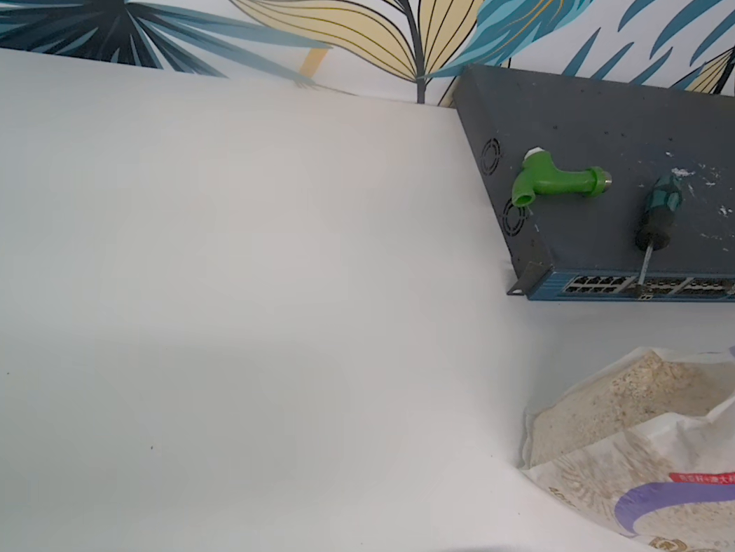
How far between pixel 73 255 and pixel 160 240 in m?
0.069

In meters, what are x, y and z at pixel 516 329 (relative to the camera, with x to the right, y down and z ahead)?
(0.134, 0.048, 0.449)

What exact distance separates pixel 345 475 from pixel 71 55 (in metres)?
0.509

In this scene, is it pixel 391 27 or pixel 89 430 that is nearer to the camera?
pixel 89 430

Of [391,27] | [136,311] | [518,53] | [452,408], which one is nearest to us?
[136,311]

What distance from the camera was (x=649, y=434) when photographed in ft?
0.861

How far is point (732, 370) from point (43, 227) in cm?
47.0

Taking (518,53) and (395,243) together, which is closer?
(395,243)

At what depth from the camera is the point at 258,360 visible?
0.358 meters

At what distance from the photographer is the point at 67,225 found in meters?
0.378

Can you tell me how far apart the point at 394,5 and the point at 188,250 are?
1.130 ft

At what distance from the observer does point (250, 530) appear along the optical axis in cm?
29.0

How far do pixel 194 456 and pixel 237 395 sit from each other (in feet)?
0.168

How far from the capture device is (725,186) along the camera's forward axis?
593 millimetres

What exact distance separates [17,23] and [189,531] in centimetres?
50.7

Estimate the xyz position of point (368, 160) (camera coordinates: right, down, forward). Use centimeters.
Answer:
(-0.3, -11.5, 52.5)

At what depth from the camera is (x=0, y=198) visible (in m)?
0.374

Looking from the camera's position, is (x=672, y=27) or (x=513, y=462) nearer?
(x=513, y=462)

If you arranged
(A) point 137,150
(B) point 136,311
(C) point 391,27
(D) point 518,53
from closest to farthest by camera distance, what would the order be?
(B) point 136,311
(A) point 137,150
(C) point 391,27
(D) point 518,53

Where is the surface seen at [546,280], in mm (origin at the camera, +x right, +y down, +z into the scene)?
(159, 6, 448)

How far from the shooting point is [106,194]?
406mm

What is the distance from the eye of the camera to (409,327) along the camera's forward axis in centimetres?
41.7

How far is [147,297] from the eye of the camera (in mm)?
362
